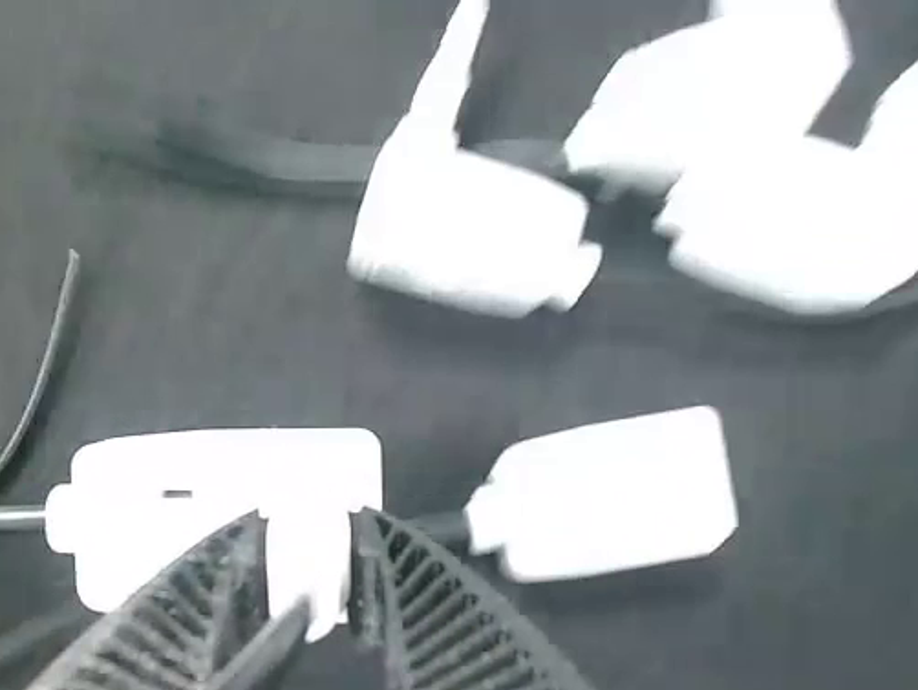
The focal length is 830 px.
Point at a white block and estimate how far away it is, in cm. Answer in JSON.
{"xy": [611, 491], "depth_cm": 18.8}
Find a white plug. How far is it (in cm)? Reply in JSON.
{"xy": [192, 500], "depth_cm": 13.6}
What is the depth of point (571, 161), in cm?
20.9
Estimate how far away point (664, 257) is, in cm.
21.6
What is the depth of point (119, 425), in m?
0.21
